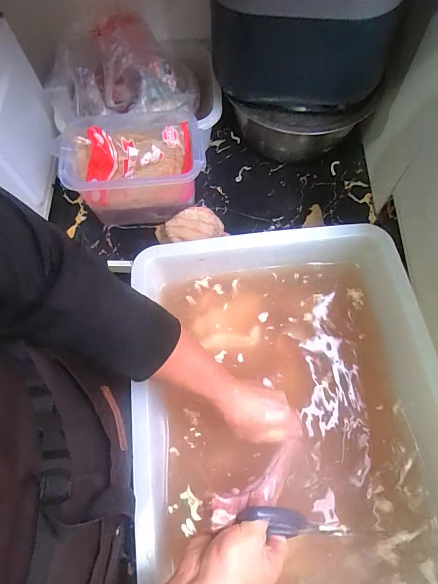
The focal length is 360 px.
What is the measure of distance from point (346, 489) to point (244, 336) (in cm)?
24.0

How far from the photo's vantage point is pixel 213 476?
1.604 ft

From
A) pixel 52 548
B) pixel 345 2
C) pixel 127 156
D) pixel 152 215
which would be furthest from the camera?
pixel 152 215

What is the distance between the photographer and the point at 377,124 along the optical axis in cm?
61.2

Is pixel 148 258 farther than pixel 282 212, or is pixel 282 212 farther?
pixel 282 212

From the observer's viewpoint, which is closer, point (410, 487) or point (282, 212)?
point (410, 487)

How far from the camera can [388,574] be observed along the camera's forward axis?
433 mm

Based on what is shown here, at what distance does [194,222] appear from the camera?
25.63 inches

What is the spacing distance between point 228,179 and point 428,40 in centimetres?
37.7

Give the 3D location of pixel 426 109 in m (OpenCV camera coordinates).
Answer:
(0.282, -0.247, 0.492)

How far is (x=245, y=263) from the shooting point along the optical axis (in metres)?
0.566

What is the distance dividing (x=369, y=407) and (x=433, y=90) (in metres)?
0.430

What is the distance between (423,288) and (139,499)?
461 millimetres

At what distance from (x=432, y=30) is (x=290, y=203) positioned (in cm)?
32.7

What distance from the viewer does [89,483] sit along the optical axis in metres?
0.289

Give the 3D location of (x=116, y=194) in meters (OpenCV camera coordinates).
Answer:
(-0.171, -0.164, 0.606)

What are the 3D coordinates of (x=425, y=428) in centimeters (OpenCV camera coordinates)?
(27.7, 18.3, 48.7)

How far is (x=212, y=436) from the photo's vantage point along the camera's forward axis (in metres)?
0.500

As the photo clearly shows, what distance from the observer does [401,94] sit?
1.765ft

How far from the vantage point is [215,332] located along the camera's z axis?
0.555m

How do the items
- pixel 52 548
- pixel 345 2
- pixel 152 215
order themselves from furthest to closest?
1. pixel 152 215
2. pixel 345 2
3. pixel 52 548

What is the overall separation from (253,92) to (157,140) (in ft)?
0.554

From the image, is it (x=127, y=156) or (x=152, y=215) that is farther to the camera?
(x=152, y=215)
